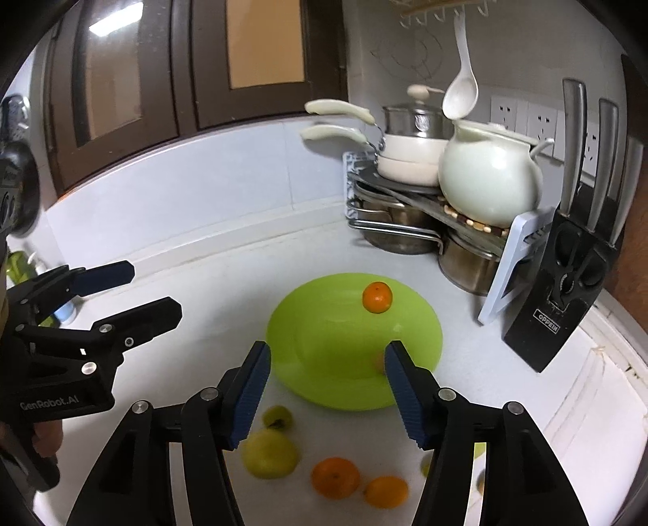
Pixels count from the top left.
**Question:** Is the yellow apple at (269, 453) positioned on the right or on the left of the small orange tangerine at (377, 297), as seen in the image?
**Answer:** left

**Question:** is the small orange tangerine at (377, 297) narrow enough for a gripper opening of 3 centimetres? Answer yes or no.
**Answer:** no

**Question:** The small orange tangerine at (377, 297) stays where it is. Does the small green fruit at (278, 417) need to be moved left or right to reach it?
**Answer:** right

**Question:** In image coordinates, must the round lime-green plate at (324, 389) move up or down to reach the small orange tangerine at (377, 297)?
**Answer:** up

**Question:** Camera directions only: what left/right, up/down and forward/back move takes the small green fruit at (278, 417) to the round lime-green plate at (324, 389)?
**Answer:** 4.4 centimetres right, 1.6 centimetres up, 3.5 centimetres forward

